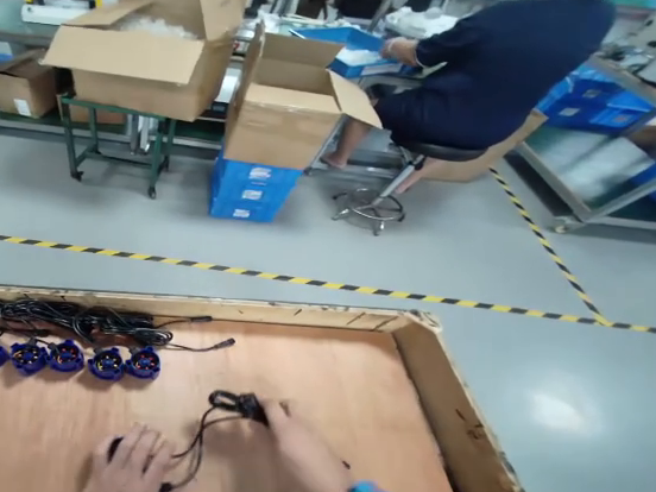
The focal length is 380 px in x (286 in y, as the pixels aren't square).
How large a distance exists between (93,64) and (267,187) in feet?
3.25

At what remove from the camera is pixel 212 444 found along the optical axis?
44.9 centimetres

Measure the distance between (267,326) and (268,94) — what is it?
1326 mm

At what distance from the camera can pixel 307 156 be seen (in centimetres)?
177.9

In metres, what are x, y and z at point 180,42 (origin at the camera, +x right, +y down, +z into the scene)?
(-0.537, -1.054, 1.439)

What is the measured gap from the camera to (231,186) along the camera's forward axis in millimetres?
1804

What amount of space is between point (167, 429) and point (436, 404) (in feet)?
1.33

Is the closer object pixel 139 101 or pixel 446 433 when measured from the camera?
pixel 446 433

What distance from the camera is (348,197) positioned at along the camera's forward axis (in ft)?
8.24

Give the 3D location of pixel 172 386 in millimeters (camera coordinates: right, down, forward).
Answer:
(-200, 263, 482)

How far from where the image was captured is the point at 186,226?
1.87m

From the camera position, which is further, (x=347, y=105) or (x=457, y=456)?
(x=347, y=105)

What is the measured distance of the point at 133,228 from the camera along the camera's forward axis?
69.95 inches

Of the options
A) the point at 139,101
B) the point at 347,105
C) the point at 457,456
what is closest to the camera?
the point at 457,456

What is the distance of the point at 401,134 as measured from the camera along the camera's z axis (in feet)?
6.50

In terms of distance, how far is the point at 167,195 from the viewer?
1.93 metres

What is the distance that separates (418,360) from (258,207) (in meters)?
1.51

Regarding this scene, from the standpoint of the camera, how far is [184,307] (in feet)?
1.78

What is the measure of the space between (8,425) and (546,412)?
81.99 inches

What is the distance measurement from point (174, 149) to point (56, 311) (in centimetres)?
189.6

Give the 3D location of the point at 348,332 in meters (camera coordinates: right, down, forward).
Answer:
(0.031, 0.195, 0.706)

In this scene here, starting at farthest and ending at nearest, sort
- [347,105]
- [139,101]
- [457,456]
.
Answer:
[347,105], [139,101], [457,456]
